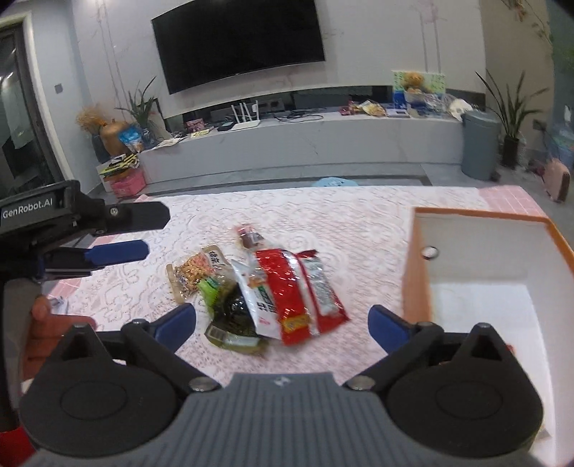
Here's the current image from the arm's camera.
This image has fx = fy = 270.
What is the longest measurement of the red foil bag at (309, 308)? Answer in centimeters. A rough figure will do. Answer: 11
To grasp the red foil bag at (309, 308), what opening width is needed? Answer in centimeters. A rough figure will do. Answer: 7
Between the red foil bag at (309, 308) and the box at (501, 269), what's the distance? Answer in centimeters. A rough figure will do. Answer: 28
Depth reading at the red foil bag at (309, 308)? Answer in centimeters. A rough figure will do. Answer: 30
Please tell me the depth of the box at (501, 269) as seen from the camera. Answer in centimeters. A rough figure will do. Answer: 29
